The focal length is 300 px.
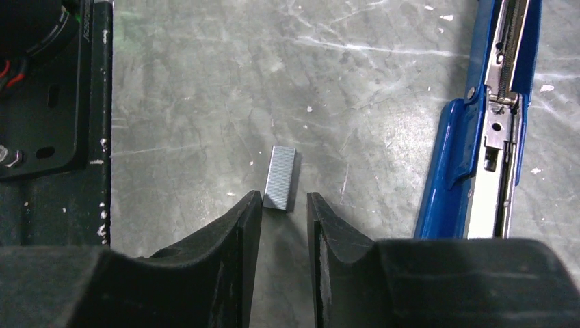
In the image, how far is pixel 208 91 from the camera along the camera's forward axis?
176 mm

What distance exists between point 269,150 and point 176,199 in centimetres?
5.7

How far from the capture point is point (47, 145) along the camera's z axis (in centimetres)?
16.4

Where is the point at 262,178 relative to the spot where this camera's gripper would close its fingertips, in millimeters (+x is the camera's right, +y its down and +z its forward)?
(-12, -10, 10)

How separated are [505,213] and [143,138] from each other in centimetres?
18.5

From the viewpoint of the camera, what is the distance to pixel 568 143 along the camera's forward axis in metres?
0.152

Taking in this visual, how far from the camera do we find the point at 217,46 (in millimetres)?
184

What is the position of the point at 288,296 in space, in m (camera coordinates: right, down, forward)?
(-0.003, 0.065, 0.143)

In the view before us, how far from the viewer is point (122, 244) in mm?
156

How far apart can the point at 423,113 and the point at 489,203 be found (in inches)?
2.39

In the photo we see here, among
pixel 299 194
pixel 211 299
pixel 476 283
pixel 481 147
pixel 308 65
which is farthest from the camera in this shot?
pixel 308 65

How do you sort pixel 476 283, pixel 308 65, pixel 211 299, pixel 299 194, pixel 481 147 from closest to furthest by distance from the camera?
pixel 476 283, pixel 211 299, pixel 481 147, pixel 299 194, pixel 308 65

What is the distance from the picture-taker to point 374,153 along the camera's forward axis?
158mm

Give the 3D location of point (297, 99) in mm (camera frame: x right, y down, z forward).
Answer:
(1, -36, 170)

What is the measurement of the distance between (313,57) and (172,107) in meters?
0.089

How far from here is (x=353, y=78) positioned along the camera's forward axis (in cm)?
17.1

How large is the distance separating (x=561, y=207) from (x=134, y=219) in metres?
0.218

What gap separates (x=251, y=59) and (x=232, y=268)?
133mm

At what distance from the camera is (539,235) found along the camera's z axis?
14.1 cm

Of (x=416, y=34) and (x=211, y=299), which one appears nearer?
(x=211, y=299)

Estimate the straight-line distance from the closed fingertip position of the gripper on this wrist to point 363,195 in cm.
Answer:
4.1

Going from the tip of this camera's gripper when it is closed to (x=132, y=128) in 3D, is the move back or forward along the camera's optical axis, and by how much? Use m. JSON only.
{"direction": "forward", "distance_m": 0.024}

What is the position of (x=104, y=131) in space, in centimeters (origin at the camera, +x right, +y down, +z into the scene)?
(-11.2, -1.8, 17.3)

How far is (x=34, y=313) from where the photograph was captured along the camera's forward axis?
30mm

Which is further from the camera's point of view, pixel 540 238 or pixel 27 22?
pixel 27 22

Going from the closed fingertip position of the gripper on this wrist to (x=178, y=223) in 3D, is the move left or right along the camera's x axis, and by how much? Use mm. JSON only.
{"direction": "left", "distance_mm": 56}

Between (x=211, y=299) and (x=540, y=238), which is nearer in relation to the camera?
(x=211, y=299)
